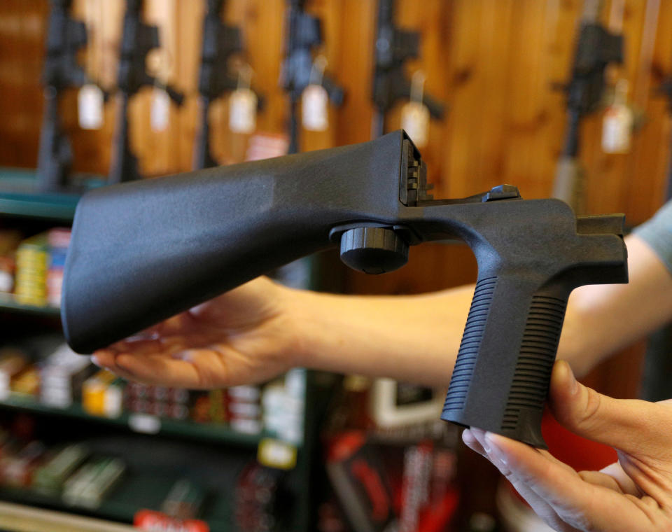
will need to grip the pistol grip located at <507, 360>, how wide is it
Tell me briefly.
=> It's about 0.05m across.
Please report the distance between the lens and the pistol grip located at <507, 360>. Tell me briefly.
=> The camera is 0.39m from the pistol grip located at <507, 360>.
